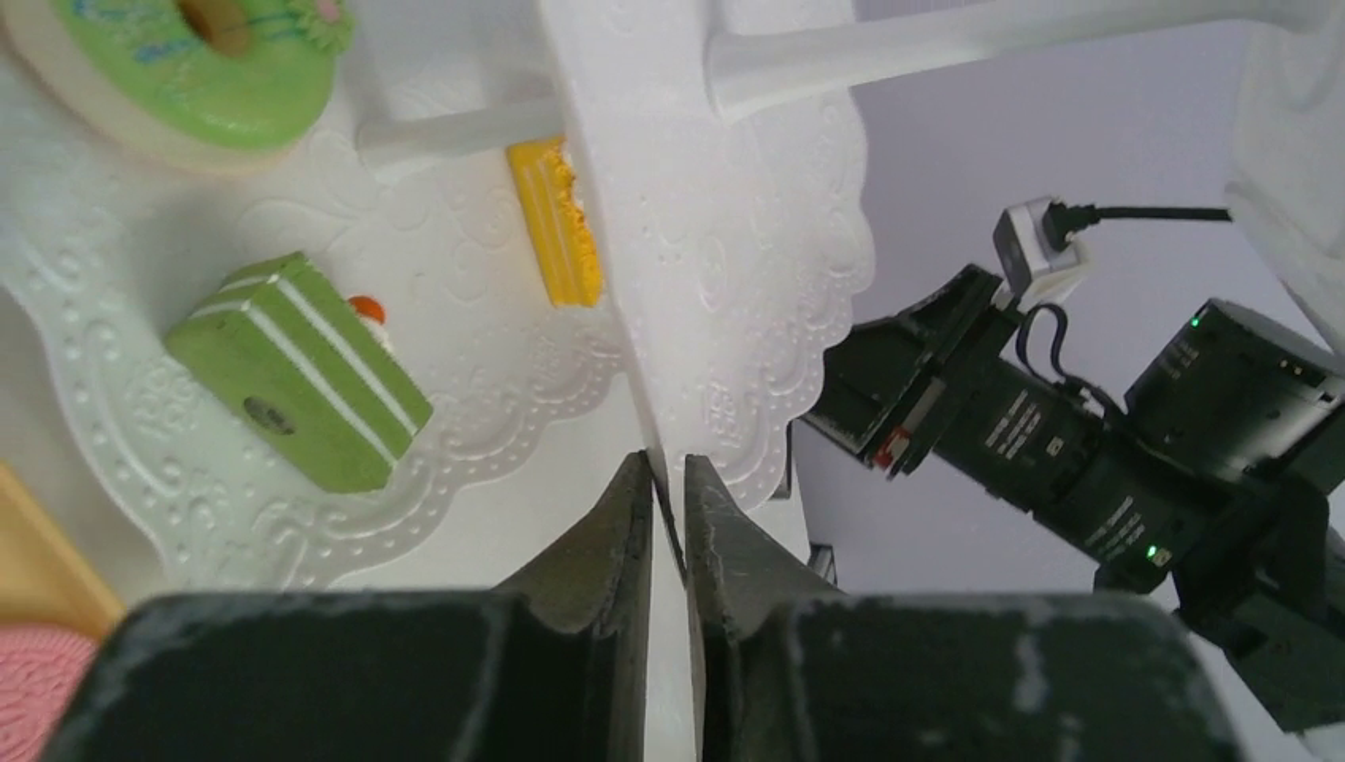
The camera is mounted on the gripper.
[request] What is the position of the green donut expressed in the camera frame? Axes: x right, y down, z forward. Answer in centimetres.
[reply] -10.7, -7.5, 15.9
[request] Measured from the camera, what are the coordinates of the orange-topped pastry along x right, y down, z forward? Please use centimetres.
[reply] -5.5, -9.0, 27.9
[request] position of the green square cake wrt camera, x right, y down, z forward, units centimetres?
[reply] -9.7, -1.0, 16.4
